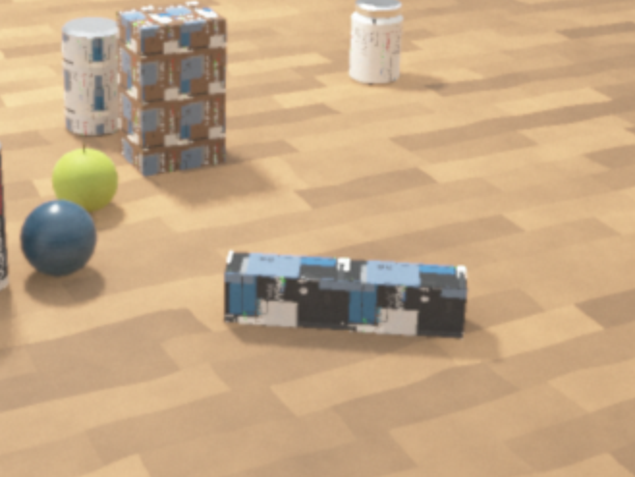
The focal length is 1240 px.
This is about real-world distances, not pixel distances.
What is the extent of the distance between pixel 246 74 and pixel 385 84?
0.180m

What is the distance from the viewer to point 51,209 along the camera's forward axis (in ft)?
3.451

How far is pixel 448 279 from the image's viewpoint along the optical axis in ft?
3.315

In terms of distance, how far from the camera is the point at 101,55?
52.29 inches

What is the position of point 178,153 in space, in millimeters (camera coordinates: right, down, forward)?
(-145, -89, 1288)

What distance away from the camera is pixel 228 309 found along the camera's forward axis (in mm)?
1019

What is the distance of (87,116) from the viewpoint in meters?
1.357

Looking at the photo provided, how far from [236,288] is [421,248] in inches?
8.83

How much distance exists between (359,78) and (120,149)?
368 mm

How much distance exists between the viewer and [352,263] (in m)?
1.027

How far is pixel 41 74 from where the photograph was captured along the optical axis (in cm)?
155.4

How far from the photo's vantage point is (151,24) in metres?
1.223

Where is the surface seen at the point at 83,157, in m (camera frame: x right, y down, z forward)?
(-0.223, -0.077, 1.173)
